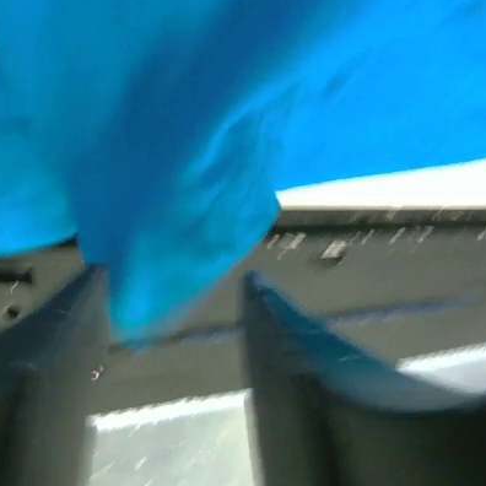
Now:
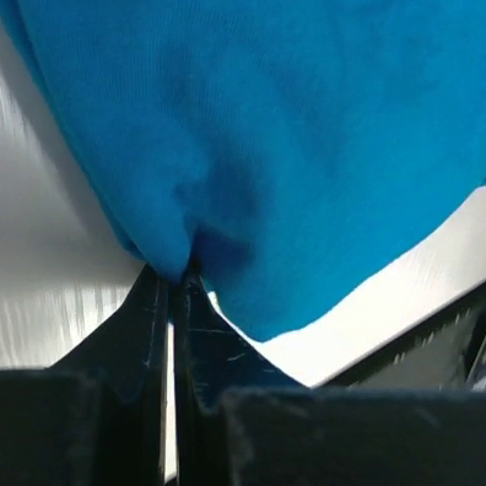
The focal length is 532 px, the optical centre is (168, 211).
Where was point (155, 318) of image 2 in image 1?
on the gripper
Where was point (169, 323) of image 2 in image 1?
on the gripper
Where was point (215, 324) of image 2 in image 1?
on the gripper
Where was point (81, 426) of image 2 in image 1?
on the gripper
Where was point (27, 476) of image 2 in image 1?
on the gripper
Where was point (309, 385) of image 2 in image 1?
on the gripper
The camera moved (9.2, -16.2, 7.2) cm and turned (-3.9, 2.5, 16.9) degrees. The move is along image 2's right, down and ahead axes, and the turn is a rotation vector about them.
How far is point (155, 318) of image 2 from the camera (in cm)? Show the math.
Same point in image 1: it moves with the camera, so can't triangulate
Estimated depth ≈ 10.3 cm
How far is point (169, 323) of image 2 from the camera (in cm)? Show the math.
Same point in image 1: it moves with the camera, so can't triangulate
Estimated depth ≈ 10.4 cm
